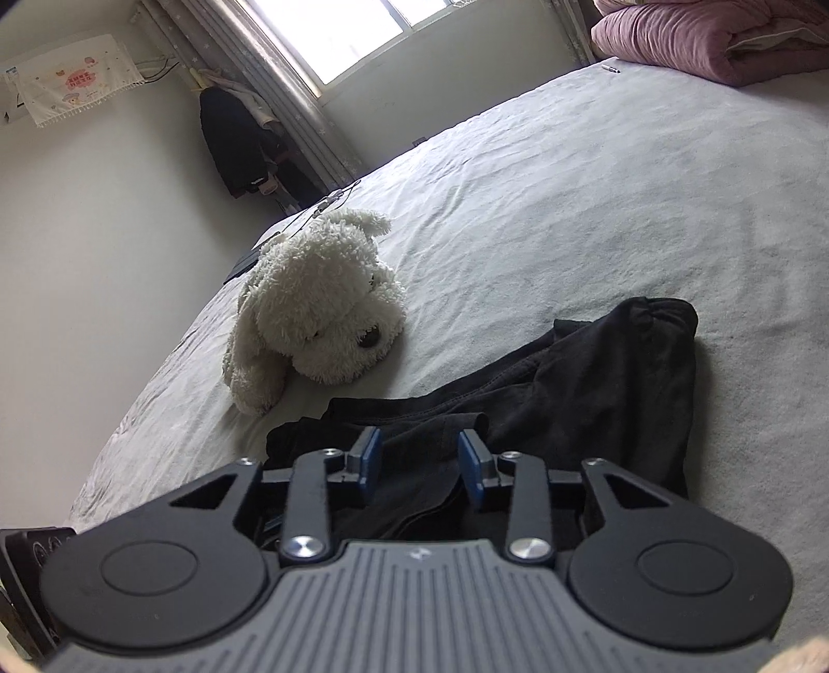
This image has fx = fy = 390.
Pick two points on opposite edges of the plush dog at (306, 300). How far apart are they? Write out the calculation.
Actual size ~ 13.1 cm
Edges: (283, 241), (339, 384)
Apparent size = sqrt((339 - 283)**2 + (384 - 241)**2) = 154 px
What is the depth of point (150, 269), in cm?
154.3
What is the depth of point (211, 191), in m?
1.940
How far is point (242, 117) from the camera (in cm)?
181.0
